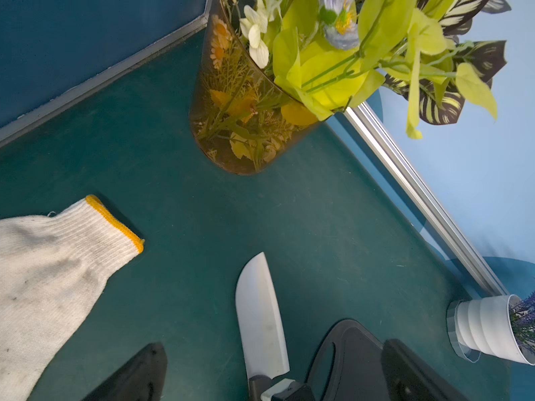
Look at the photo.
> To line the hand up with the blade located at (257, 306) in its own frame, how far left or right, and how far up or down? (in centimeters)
It's 2.2 cm to the left and 15.1 cm down in the gripper's frame.
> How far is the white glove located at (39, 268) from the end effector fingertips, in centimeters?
It's 23.6 cm.
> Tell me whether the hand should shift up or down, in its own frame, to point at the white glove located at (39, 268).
Move the gripper down.
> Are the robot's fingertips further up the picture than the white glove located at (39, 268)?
No.
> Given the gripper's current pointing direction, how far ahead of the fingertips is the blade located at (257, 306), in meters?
Looks like 0.151 m.
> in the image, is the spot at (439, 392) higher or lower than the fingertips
The spot at (439, 392) is lower in the image.
